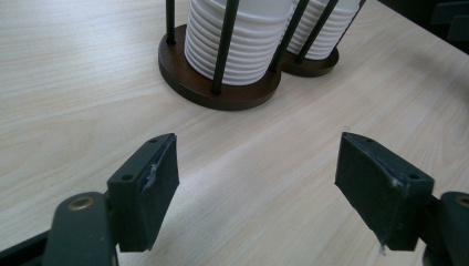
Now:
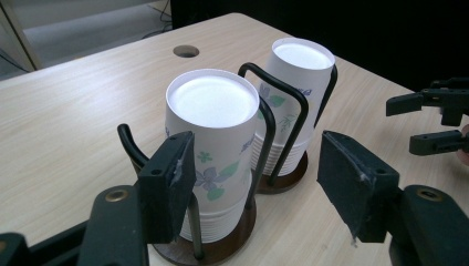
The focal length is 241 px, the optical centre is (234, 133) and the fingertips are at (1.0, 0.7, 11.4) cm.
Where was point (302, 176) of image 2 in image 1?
[332, 67]
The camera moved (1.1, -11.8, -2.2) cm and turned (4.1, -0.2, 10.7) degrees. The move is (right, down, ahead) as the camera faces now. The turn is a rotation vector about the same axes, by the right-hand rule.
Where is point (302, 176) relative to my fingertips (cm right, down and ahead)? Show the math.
In image 1: (332, 67)
Lens distortion: small
Corrected for the turn = (332, 67) rotated by (-4.1, 0.2, -10.7) degrees = (319, 68)
Parallax in y = 68 − 176 = -108 px
Pixels from centre = 68 − 133 = -65 px
Depth = (focal length × move down − pixels from centre × move ahead) / parallax = (241 × (-11.8) − (-65) × (-2.2)) / (-108) = (-2843.8 − 143) / (-108) = -2986.8 / (-108) = 27.7 cm
Right of the camera = (x − centre x) × depth / focal length = (302 − 234) × 27.7 / 241 = 7.8 cm
Down from the camera = (y − centre y) × depth / focal length = (176 − 133) × 27.7 / 241 = 4.9 cm
Offset = (right, down, depth) − fingertips = (7.8, 4.9, 27.7) − (1.0, 0.7, 11.4) = (6.8, 4.2, 16.3) cm
Between the fingers? no
